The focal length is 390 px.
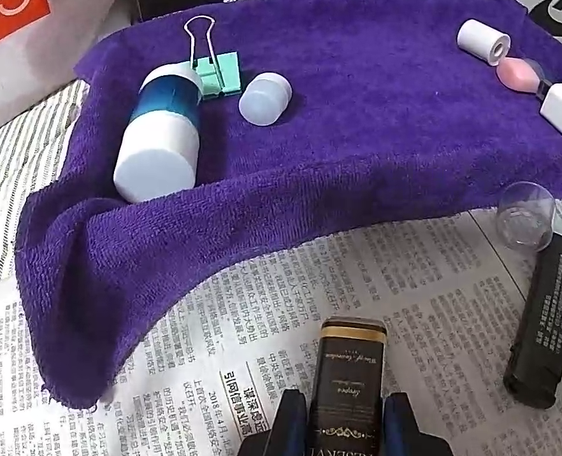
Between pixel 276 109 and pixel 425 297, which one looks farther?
pixel 276 109

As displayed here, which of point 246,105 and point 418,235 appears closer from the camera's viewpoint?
point 418,235

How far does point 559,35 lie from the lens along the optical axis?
27.8 cm

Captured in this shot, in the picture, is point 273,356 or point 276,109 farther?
point 276,109

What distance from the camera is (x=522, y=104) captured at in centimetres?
21.6

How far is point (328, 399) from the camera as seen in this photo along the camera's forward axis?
0.363 feet

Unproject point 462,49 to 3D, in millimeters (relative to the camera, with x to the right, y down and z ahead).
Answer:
(133, -148, 262)

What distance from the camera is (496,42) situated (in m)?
0.234

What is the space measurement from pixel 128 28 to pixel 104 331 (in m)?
0.229

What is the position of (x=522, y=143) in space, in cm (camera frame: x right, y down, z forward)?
(9.8, -4.0, 14.0)

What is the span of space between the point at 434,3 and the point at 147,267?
30.1 centimetres

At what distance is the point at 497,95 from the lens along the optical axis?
221mm

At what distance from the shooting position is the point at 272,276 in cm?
15.0

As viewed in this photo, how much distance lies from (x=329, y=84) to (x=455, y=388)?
18.3 centimetres

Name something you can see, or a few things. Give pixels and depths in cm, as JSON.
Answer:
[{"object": "newspaper", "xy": [222, 321], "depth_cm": 14.0}, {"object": "green binder clip", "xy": [217, 70], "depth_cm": 22.0}, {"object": "dark brown box", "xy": [343, 435], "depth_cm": 10.2}, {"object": "purple towel", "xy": [350, 116], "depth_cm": 20.4}, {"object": "small white cap", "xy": [264, 97], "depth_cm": 19.3}]

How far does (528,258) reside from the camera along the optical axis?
147mm

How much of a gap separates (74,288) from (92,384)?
3.4 cm

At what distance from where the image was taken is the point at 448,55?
10.07 inches
